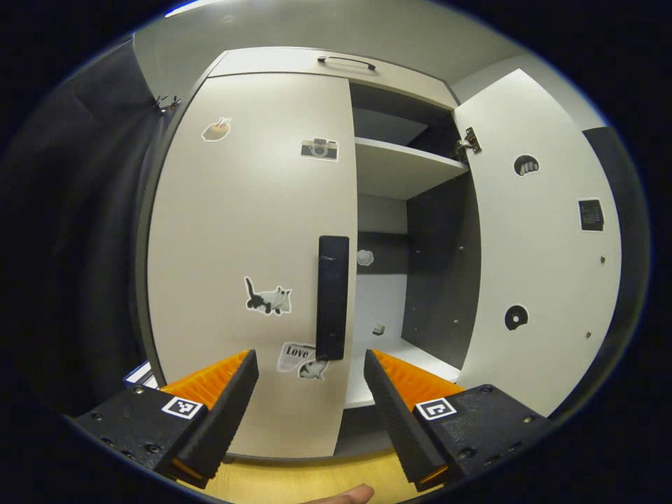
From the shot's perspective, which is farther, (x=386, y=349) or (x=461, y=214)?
(x=386, y=349)

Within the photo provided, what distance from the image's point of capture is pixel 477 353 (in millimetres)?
288

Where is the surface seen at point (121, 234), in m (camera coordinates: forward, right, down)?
(0.461, -0.671, -0.068)

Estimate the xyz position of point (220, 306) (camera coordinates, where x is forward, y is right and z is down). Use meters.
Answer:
(0.206, -0.121, 0.065)

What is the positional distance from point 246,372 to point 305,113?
0.323m

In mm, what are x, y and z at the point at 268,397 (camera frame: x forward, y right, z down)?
(214, -79, 208)

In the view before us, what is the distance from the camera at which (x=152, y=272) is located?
0.186 meters

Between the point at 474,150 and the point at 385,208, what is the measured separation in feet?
1.006

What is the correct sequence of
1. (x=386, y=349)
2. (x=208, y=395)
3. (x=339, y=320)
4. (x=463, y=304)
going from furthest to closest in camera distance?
(x=386, y=349)
(x=463, y=304)
(x=339, y=320)
(x=208, y=395)

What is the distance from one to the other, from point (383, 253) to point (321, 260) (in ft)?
1.276

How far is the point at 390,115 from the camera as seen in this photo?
1.295ft

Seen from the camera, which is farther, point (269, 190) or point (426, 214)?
point (426, 214)

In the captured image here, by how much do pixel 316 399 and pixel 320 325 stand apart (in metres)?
0.137

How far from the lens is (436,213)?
45.5 cm

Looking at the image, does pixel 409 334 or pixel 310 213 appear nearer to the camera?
pixel 310 213

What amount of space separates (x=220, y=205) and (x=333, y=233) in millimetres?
127

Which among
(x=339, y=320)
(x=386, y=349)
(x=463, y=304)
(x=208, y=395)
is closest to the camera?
(x=208, y=395)

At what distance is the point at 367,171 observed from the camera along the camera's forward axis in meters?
0.403

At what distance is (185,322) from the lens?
0.637ft

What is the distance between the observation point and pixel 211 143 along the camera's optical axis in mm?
209

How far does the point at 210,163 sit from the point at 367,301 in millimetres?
491

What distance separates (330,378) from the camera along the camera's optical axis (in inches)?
9.14

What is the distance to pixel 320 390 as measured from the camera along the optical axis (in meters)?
0.229
